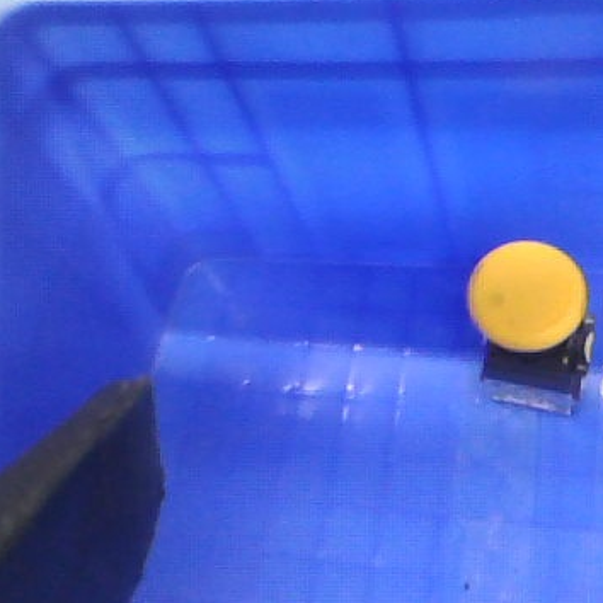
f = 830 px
the yellow button located at [527, 288] lateral offset	right: 1.8 in
the yellow button located at [527, 288] depth from viewpoint	10.4 in
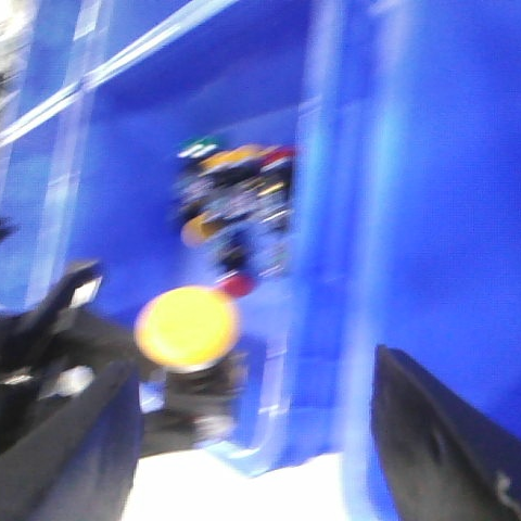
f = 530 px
the yellow button located at [187, 328] lateral offset	left: 0.9 in
the yellow button located at [187, 328] depth from viewpoint	7.7 in
